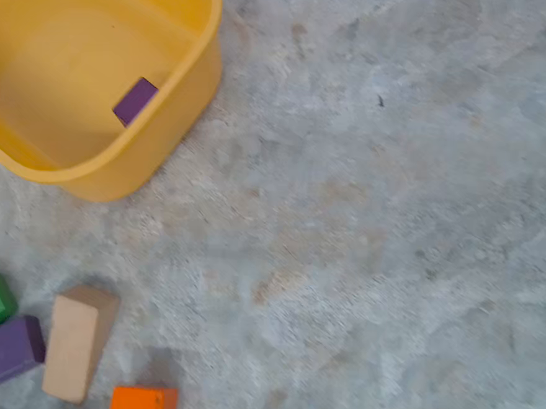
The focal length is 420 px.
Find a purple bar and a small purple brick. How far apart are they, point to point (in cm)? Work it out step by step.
Purple bar: pixel (136, 92), depth ≈ 26.8 cm
Small purple brick: pixel (4, 352), depth ≈ 24.9 cm
Difference in the image plane ≈ 16.7 cm
Depth difference = 26.8 − 24.9 = 1.9 cm
Total distance = √(difference in the image plane² + depth difference²) = √(16.7² + 1.9²) = 16.8 cm
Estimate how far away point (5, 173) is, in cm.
30.6
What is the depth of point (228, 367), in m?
0.252
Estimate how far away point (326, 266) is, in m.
0.262
